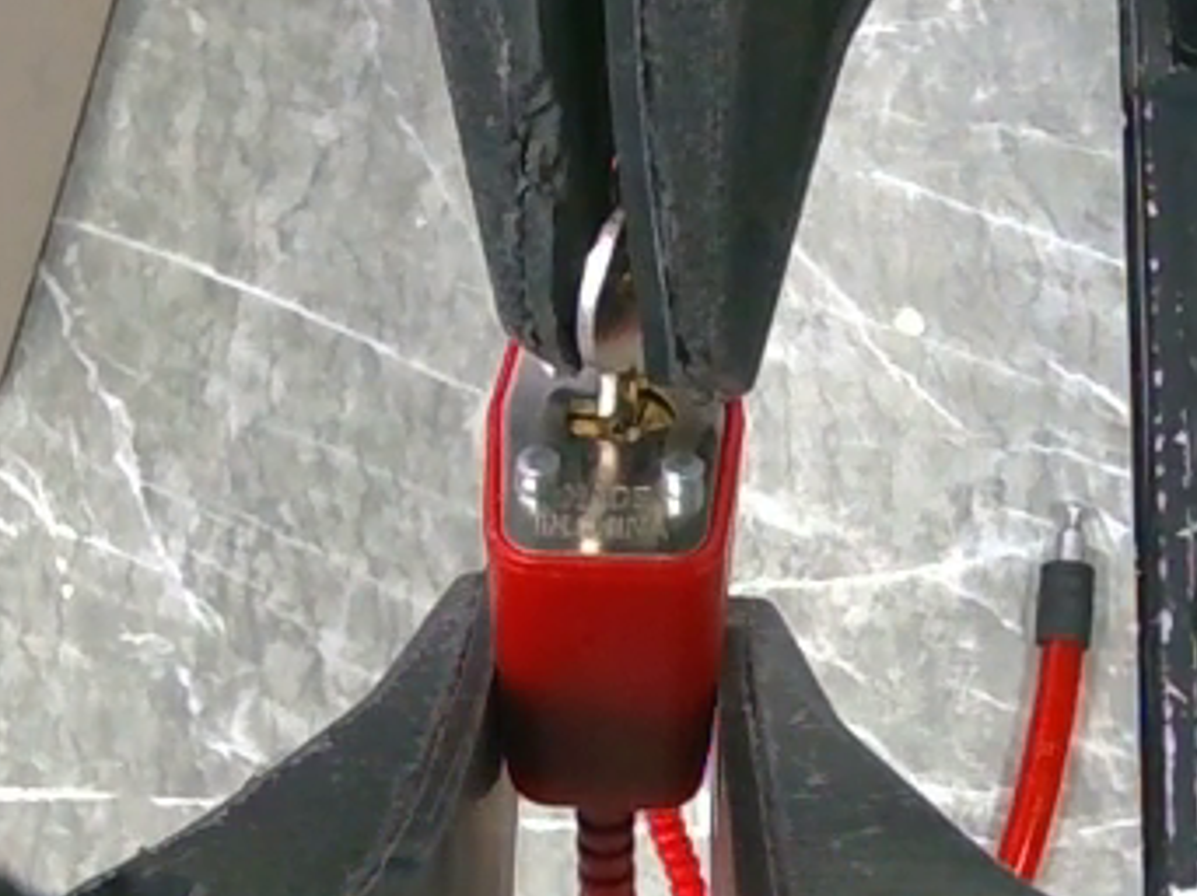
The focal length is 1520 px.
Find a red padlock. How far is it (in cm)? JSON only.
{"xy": [610, 463], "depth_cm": 11.0}
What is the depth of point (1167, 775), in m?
0.456
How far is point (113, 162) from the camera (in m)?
0.581
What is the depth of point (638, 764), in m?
0.122
